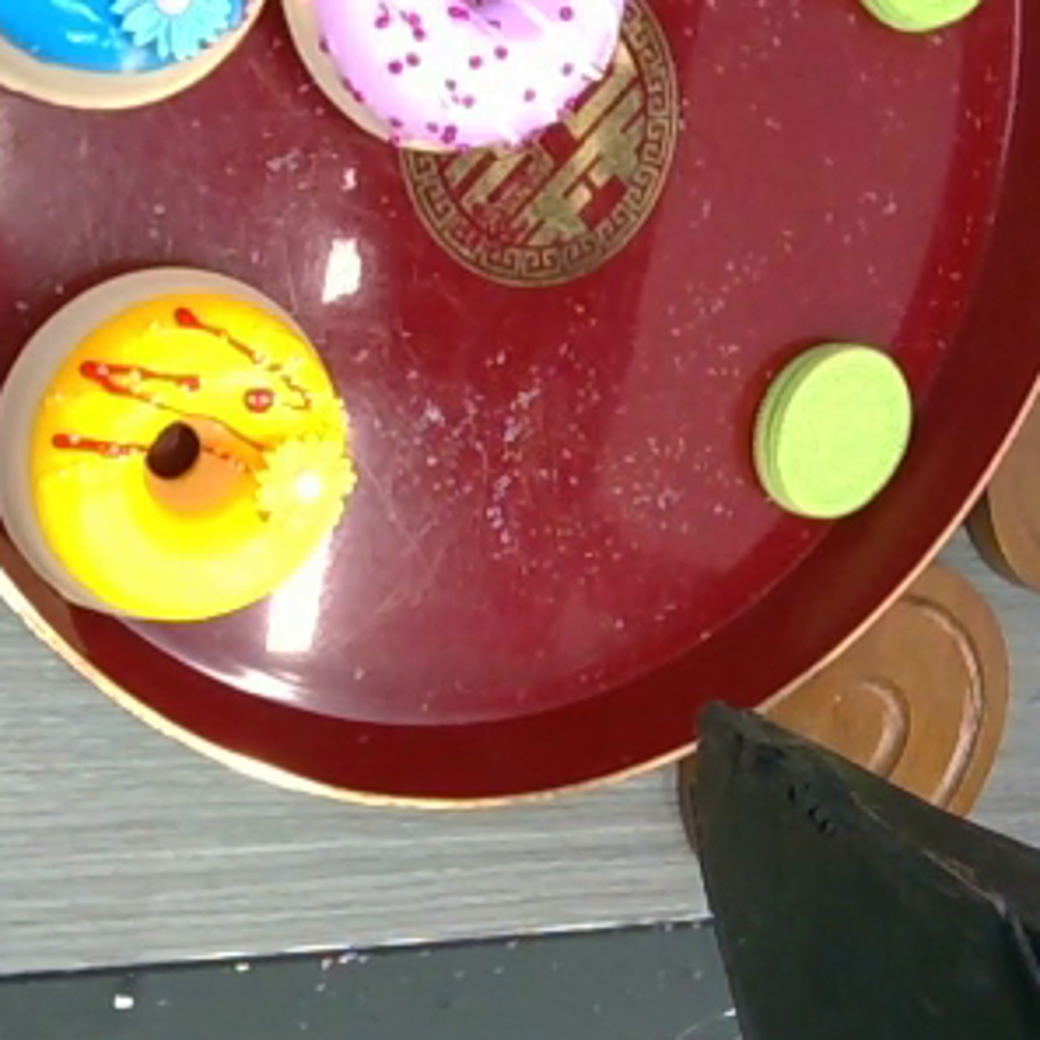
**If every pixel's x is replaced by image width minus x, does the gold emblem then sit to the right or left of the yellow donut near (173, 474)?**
left

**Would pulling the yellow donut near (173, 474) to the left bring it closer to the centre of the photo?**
no

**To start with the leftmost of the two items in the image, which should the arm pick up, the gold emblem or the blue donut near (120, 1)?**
the blue donut

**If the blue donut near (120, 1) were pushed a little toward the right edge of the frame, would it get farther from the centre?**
no

